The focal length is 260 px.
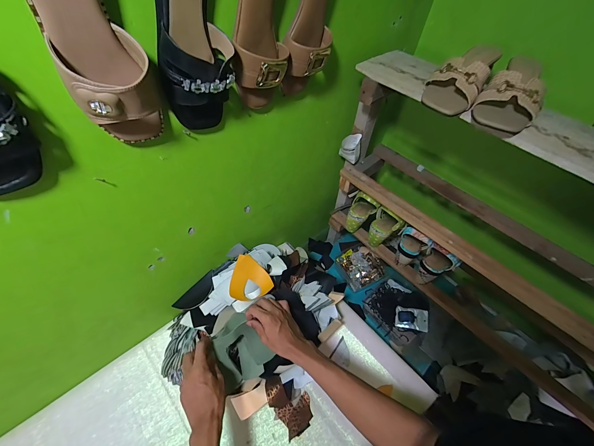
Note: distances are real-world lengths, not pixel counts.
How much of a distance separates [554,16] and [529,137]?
7.15 inches

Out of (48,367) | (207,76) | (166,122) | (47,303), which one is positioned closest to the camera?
(207,76)

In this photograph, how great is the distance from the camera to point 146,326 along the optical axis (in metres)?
0.713

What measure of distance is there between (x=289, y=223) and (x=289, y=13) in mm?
580

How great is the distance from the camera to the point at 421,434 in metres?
0.376

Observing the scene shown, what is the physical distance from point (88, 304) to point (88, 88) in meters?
0.428

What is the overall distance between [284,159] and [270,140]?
83mm

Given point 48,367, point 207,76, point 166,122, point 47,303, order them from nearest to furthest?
1. point 207,76
2. point 166,122
3. point 47,303
4. point 48,367

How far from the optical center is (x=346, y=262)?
989 mm

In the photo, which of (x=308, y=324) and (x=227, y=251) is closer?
(x=308, y=324)

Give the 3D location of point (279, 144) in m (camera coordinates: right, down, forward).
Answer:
(-0.041, -0.183, 0.604)

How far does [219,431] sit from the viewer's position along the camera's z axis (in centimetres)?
41.5

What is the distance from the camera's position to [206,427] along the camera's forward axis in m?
0.412

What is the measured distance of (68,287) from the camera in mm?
454

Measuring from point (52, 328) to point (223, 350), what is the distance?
0.322 meters

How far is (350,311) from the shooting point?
0.783m

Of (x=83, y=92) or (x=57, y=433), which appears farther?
(x=57, y=433)

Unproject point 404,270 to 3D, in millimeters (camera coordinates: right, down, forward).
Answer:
(319, 140, 763)

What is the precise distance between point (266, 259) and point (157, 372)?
0.411 meters

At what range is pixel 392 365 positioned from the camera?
0.703 metres

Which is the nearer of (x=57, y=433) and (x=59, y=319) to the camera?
(x=59, y=319)

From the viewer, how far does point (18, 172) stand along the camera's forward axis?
0.299 meters

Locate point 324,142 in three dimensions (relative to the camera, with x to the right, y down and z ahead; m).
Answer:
(0.079, -0.225, 0.726)
